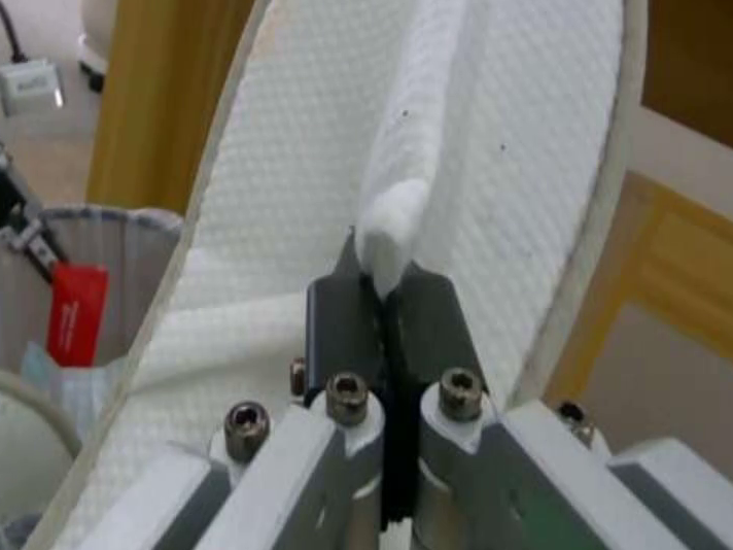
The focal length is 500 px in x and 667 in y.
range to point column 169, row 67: 749 millimeters.
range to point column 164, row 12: 696 millimeters.
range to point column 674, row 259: 525 millimeters.
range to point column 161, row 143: 795 millimeters.
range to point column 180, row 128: 821 millimeters.
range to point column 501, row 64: 153 millimeters.
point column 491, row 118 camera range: 150 millimeters.
